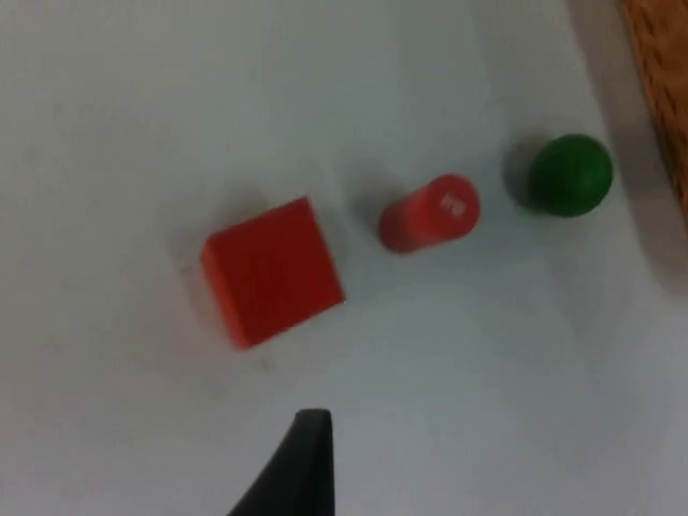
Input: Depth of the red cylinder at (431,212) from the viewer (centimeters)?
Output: 28.5 centimeters.
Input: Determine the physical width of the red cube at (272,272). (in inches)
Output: 2.2 inches.
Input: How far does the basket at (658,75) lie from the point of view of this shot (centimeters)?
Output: 39.6 centimeters.
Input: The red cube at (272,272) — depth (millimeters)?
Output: 278 millimeters.
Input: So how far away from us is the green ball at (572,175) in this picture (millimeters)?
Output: 350 millimeters.
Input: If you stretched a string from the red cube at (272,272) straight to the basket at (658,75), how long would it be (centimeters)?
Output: 27.3 centimeters.
